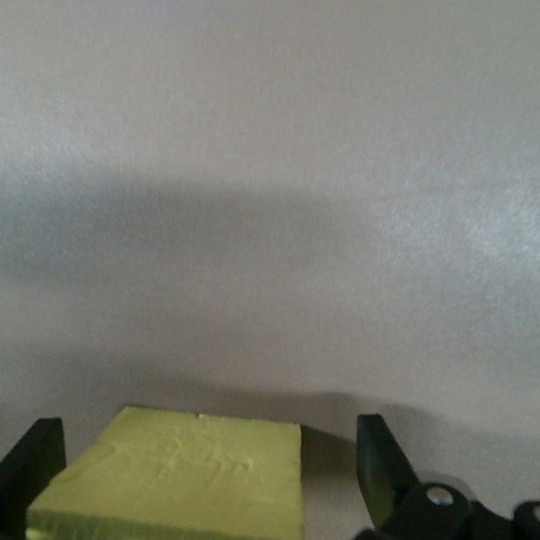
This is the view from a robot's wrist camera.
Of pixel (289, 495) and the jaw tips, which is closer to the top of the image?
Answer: The jaw tips.
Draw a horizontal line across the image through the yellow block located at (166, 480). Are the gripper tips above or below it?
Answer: Above.
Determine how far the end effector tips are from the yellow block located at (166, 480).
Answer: ~1.6 in.
